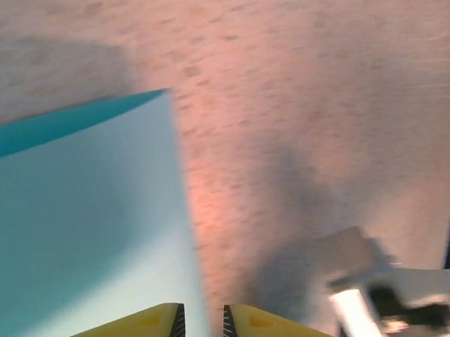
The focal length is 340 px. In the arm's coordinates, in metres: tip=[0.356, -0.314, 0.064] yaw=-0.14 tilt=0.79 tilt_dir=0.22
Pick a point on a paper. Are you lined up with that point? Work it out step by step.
Paper: pixel (57, 234)
Spot straight below the gripper: (111, 262)
Offset right in the picture ≈ -0.019 m
Offset up in the picture ≈ 0.015 m
Picture right, in the arm's axes = (cos(yaw), sin(yaw)) = (cos(-0.14), sin(-0.14)) = (0.990, -0.140)
Picture up, in the arm's axes = (-sin(yaw), cos(yaw)) = (0.140, 0.990)
Move = offset right × picture right + offset up × picture up = -0.019 × (0.990, -0.140) + 0.015 × (0.140, 0.990) = (-0.017, 0.018) m
New position = tip + move = (0.356, -0.314) + (-0.017, 0.018) = (0.339, -0.296) m
Distance to move = √((-0.017)² + 0.018²) = 0.025 m
Lined up (within 0.02 m)? 0.025 ≥ 0.02, so no
